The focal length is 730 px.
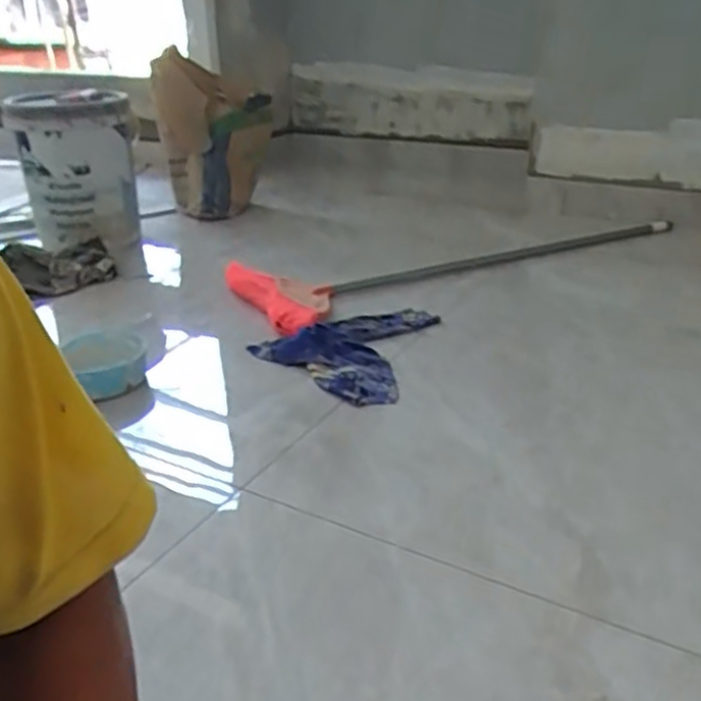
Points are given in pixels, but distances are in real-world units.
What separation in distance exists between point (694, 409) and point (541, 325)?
37.3 centimetres

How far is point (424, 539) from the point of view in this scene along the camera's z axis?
0.886 m

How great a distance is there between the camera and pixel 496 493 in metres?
0.981

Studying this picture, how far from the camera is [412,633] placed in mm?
747

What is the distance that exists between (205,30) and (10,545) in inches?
104.53

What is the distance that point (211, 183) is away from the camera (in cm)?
231.1

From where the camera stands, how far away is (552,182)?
2277 mm

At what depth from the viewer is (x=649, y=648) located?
73.3cm

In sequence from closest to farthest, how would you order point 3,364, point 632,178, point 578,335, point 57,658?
point 3,364
point 57,658
point 578,335
point 632,178

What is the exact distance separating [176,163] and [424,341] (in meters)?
1.270

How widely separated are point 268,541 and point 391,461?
24.7cm

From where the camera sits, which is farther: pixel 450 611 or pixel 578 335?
pixel 578 335

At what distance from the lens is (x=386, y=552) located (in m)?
0.863

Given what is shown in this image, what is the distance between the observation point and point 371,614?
0.772 m

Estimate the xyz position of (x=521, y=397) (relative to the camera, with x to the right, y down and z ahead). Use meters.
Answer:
(0.277, 0.077, 1.181)

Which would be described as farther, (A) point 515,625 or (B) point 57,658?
(A) point 515,625

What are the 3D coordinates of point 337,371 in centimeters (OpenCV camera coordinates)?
(-2.2, 3.7, 128.6)

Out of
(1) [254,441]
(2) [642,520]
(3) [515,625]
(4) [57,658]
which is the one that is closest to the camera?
(4) [57,658]

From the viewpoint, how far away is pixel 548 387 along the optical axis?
1.204 m

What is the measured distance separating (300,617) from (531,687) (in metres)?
0.243

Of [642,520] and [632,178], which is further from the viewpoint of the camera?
[632,178]

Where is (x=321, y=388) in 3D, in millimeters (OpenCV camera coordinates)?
(-49, 65, 1237)

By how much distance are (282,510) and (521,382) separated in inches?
19.87
